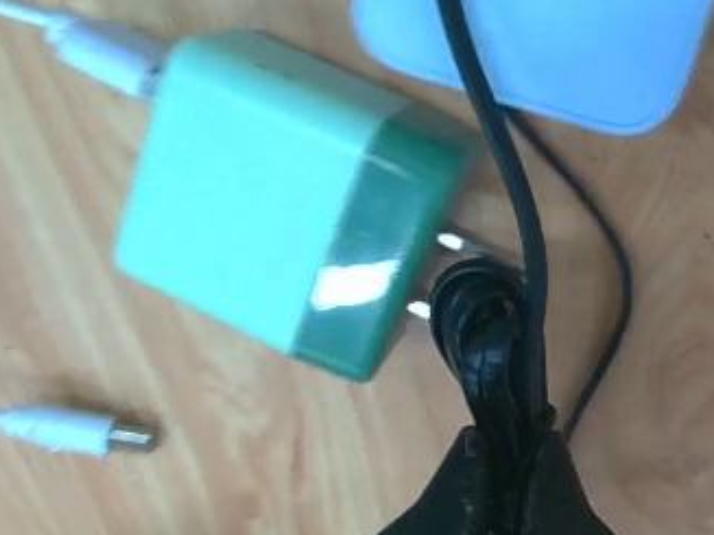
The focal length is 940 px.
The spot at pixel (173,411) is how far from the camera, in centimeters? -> 19.3 cm
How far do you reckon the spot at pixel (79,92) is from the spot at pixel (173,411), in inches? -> 2.4 in
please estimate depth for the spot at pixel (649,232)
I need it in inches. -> 6.1 in
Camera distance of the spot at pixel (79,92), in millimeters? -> 176 mm
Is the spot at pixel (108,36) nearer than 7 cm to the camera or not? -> No
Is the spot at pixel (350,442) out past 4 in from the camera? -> Yes
